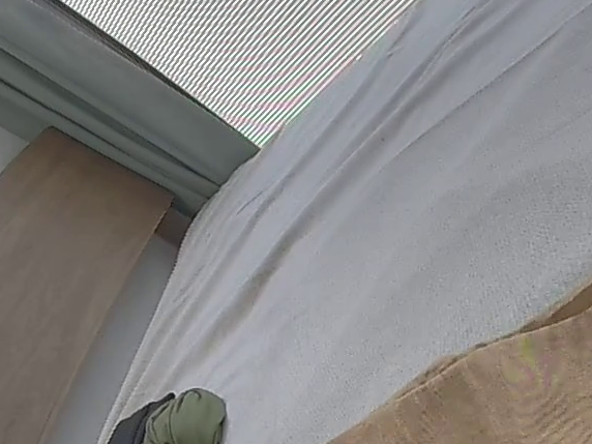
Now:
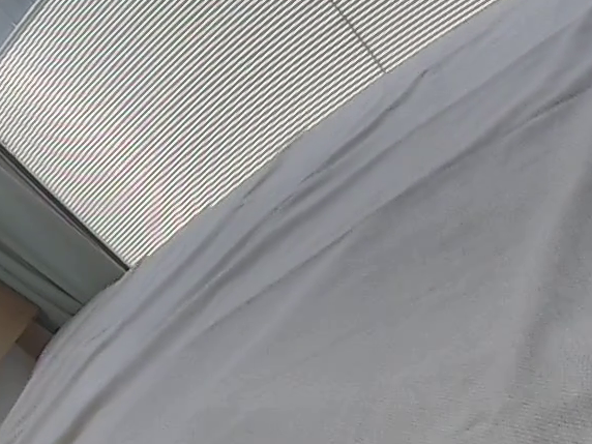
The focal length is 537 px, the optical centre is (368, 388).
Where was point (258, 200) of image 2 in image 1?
[412, 44]
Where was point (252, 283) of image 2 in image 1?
[450, 98]
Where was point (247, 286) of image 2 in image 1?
[447, 100]
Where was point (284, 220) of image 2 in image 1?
[461, 47]
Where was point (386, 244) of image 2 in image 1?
out of view
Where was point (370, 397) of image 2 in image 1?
out of view
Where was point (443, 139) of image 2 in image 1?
out of view
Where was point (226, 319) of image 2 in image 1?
[433, 129]
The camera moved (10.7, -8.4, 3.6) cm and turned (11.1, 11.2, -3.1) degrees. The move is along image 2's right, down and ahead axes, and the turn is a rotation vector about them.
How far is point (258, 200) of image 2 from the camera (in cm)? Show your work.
In image 1: (412, 44)
Lens distortion: too large to triangulate
Depth ≈ 78.1 cm
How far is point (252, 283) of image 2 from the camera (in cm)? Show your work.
In image 1: (450, 98)
Lens distortion: too large to triangulate
Depth ≈ 51.8 cm
